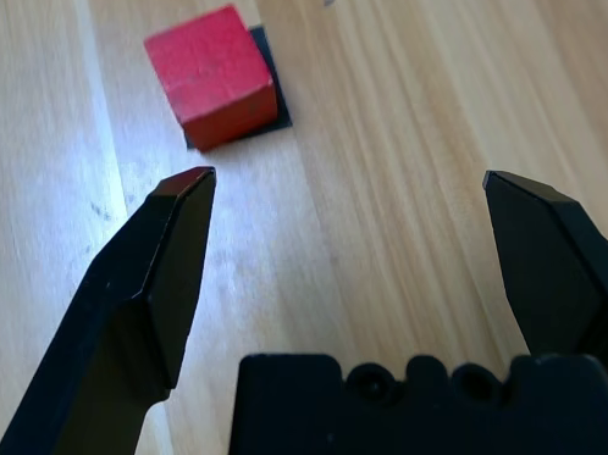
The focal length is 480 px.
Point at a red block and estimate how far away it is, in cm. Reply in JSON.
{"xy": [209, 64], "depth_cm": 19.2}
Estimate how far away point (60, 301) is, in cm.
19.6
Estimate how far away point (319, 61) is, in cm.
23.2
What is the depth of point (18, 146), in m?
0.216
